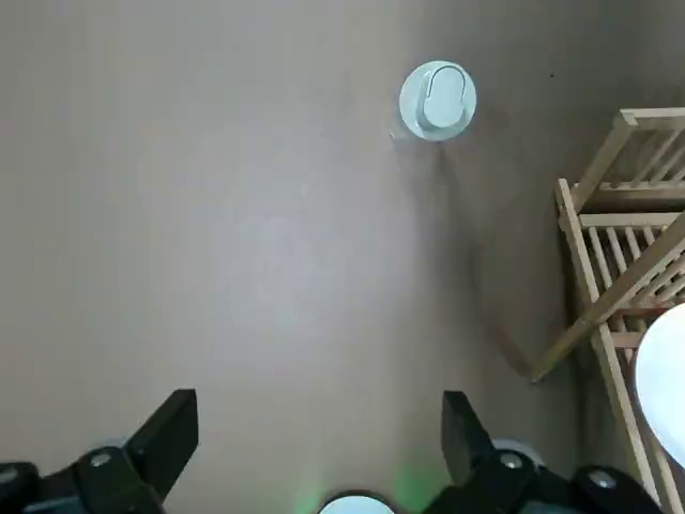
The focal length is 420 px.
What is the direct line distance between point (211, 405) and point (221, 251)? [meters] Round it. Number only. 0.26
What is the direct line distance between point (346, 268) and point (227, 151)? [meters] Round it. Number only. 0.23
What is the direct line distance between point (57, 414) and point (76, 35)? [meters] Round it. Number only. 0.57
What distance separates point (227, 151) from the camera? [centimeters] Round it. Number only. 56
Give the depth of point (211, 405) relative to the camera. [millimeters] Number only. 664
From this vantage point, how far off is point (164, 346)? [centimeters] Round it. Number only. 64
